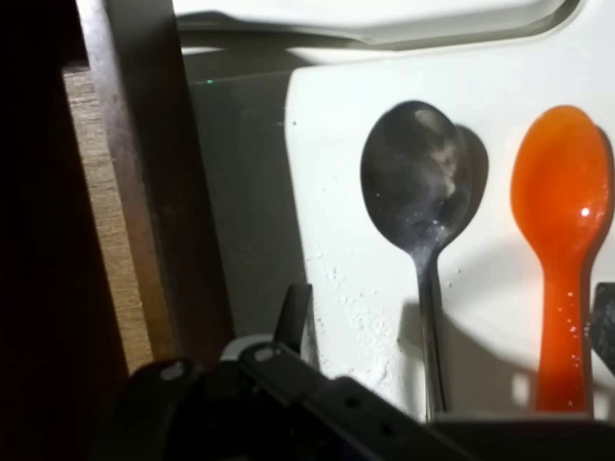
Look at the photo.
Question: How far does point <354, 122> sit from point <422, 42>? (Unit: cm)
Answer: 4.5

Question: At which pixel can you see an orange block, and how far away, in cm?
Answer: No orange block in view

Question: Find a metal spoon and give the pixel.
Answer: <418, 178>

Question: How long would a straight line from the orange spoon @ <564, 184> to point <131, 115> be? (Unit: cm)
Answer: 14.5

